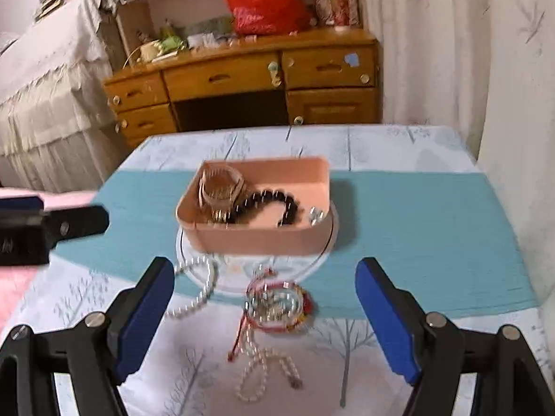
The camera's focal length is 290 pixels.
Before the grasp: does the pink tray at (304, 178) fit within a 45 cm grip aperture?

Yes.

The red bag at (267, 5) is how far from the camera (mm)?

976

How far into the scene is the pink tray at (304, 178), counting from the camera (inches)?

15.6

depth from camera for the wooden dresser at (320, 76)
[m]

0.988

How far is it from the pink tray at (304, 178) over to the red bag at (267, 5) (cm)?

89.8

